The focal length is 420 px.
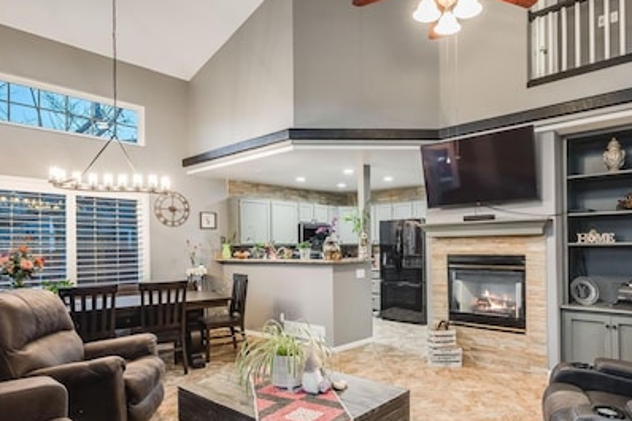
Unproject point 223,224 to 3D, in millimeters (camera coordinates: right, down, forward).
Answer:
(-1447, 256, 6960)

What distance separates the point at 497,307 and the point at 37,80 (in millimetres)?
6034

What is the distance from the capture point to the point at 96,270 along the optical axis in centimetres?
583

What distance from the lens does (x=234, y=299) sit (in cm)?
516

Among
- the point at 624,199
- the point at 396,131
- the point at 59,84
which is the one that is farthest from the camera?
the point at 59,84

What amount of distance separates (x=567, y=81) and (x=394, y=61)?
1.82m

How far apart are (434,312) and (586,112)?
8.49 feet

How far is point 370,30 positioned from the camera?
15.8 feet

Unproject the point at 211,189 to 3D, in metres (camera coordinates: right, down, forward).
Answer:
(-1.59, -0.30, 6.89)

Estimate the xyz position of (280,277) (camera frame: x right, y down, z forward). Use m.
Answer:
(-0.45, 0.92, 5.71)

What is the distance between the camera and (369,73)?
189 inches

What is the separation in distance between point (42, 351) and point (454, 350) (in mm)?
3572

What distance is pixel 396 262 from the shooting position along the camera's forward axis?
6877 millimetres

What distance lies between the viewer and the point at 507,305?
4254 millimetres

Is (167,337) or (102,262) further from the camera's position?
(102,262)

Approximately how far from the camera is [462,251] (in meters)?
4.53

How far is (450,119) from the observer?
4.63 m

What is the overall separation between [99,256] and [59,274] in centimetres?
48

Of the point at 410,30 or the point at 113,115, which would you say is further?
the point at 113,115

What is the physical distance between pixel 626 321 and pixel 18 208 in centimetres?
658

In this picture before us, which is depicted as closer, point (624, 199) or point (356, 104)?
point (624, 199)

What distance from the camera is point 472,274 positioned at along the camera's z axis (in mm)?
4551

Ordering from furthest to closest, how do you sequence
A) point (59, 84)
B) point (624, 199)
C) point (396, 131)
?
point (59, 84) → point (396, 131) → point (624, 199)
